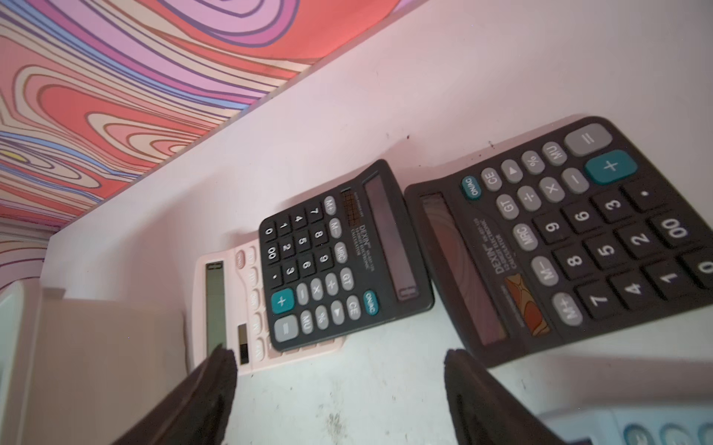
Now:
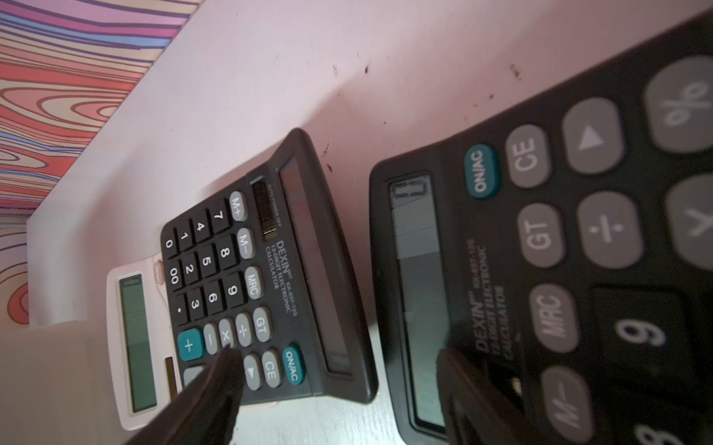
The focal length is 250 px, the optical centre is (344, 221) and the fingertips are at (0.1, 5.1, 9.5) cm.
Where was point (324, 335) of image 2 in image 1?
[394, 280]
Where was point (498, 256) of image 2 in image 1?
[492, 221]
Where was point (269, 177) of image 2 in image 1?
[355, 187]
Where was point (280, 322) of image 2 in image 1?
[359, 277]
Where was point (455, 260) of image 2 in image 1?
[472, 227]
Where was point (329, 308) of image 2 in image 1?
[400, 260]
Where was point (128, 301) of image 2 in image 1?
[210, 280]
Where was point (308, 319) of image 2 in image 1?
[383, 271]
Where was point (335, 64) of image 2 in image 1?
[387, 132]
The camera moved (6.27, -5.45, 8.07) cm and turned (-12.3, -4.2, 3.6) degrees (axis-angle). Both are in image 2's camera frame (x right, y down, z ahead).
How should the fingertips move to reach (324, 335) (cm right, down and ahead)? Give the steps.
In image 1: (394, 280)
Lens distortion: small
Without the rotation = (394, 280) rotated by (12.3, 4.2, -3.6) degrees = (414, 222)
Shift in y = 222 - 335 = -113 px
Pixels from centre = 222 - 221 = 1 px
Depth = (focal length * move down - pixels from centre * move ahead) / shift = (250 * (-5.45) - 1 * 8.07) / (-113) = (-1362.5 - 8.07) / (-113) = -1370.57 / (-113) = 12.1 cm
Right of the camera: about -1.0 cm
Down from the camera: about 5.1 cm
From the fingertips = (right, down, depth) - fingertips = (-1.0, 5.1, 12.1) - (0.1, 5.1, 9.5) = (-1.1, 0.0, 2.6) cm
Between the fingers? no
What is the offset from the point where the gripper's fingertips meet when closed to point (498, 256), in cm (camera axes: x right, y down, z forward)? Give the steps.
In image 1: (492, 221)
Lens distortion: small
Without the rotation = (492, 221) rotated by (12.3, 4.2, -3.6) degrees = (521, 154)
Shift in y = 154 - 256 = -102 px
Pixels from centre = 154 - 221 = -67 px
Depth = (focal length * move down - pixels from centre * move ahead) / shift = (250 * (-5.45) - (-67) * 8.07) / (-102) = (-1362.5 - (-540.69)) / (-102) = -821.81 / (-102) = 8.1 cm
Right of the camera = (x - centre x) * depth / focal length = (498 - 344) * 8.1 / 250 = 5.0 cm
Down from the camera = (y - centre y) * depth / focal length = (256 - 221) * 8.1 / 250 = 1.1 cm
From the fingertips = (right, down, depth) - fingertips = (5.0, 1.1, 8.1) - (0.1, 5.1, 9.5) = (4.9, -4.0, -1.4) cm
Between the fingers? no
